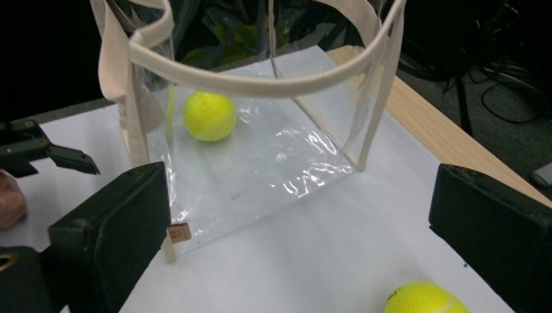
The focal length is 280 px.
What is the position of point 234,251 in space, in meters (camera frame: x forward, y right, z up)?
(0.291, -0.042, -0.098)

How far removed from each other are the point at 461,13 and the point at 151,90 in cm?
158.1

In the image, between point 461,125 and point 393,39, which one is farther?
point 461,125

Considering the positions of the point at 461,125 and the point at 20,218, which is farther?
the point at 461,125

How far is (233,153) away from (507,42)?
1.819 m

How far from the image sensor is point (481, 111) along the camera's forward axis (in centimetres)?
135.9

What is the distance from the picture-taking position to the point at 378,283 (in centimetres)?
27.4

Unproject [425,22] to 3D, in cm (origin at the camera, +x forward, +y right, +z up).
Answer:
(143.4, 76.4, 68.0)

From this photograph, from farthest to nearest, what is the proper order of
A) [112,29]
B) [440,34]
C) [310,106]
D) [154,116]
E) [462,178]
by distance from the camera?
1. [440,34]
2. [310,106]
3. [112,29]
4. [154,116]
5. [462,178]

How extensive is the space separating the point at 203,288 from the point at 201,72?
219 mm

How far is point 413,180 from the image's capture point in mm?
347

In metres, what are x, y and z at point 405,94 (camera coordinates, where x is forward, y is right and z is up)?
(0.474, 0.219, 0.103)

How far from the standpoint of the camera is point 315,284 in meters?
0.272

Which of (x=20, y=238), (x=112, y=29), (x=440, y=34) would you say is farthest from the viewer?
(x=440, y=34)

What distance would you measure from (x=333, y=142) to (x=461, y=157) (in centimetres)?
18.4

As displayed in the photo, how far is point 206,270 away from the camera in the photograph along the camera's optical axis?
27.9cm

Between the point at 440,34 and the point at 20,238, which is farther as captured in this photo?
the point at 440,34

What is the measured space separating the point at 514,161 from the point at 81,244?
1.538 metres

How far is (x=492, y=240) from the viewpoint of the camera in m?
0.072

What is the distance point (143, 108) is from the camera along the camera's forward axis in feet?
0.572

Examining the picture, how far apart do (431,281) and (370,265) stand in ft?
0.195

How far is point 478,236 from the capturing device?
3.00 inches

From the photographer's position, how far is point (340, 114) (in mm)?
413
